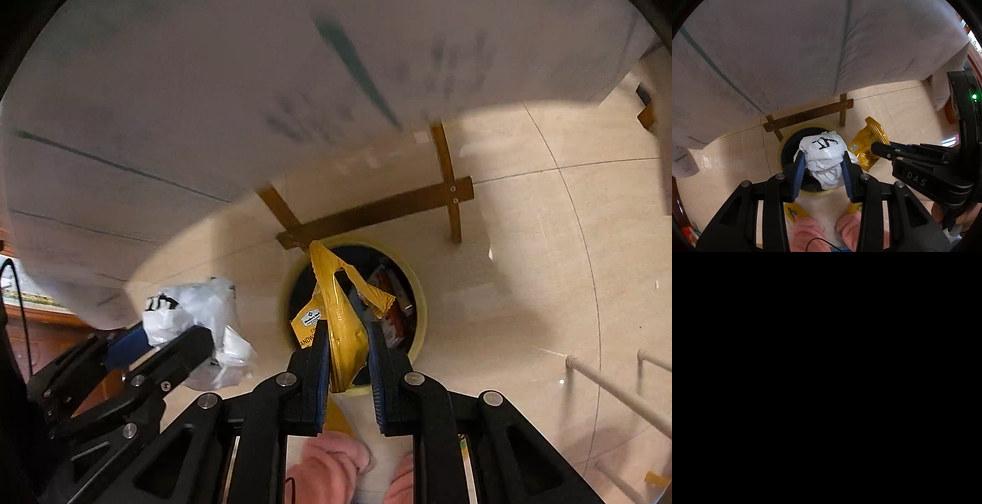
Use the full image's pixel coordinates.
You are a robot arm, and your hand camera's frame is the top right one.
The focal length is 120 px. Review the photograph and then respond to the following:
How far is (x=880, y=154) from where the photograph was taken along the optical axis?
0.174 meters

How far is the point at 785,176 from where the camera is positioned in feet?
0.247

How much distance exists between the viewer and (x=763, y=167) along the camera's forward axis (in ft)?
2.027

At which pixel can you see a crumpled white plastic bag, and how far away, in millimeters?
[825, 155], 102 millimeters

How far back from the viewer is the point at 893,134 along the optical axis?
2.228 feet

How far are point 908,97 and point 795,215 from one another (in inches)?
43.93

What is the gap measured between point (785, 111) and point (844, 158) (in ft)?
2.239

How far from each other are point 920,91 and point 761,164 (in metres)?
1.380

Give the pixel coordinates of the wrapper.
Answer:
[868, 147]

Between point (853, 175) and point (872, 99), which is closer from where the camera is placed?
point (853, 175)

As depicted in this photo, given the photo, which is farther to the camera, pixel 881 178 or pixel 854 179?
pixel 881 178

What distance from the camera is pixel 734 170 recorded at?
1.908 ft

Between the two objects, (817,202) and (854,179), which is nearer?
(854,179)

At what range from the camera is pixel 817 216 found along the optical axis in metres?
0.563

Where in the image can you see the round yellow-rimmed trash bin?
[785,143]

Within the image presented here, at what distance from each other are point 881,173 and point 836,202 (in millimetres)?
328

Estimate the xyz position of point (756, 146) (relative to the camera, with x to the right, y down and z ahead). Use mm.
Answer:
(-442, 135, 645)

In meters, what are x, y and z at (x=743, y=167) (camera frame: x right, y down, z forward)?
(-0.539, 0.278, 0.599)

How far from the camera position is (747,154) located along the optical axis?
0.626m

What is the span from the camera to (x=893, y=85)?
0.778m
